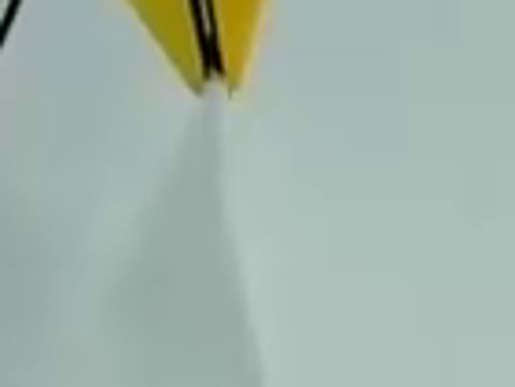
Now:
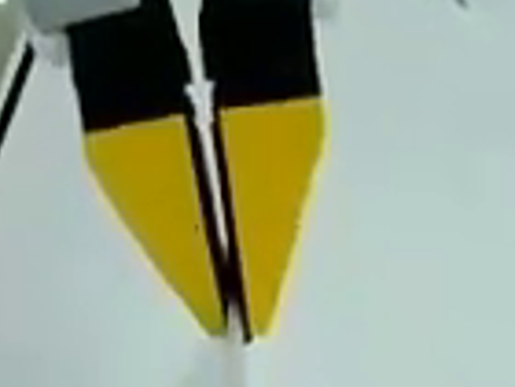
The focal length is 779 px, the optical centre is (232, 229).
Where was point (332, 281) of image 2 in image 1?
[310, 180]
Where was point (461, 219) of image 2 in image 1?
[438, 127]
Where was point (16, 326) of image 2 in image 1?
[11, 219]
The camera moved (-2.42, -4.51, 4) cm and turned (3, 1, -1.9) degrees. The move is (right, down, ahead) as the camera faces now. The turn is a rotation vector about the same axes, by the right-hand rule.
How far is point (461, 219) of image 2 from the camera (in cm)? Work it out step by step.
In image 1: (438, 127)
Lens distortion: too large to triangulate
Depth ≈ 70.7 cm
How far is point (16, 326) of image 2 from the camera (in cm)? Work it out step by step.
In image 1: (11, 219)
Lens distortion: too large to triangulate
Depth ≈ 46.4 cm
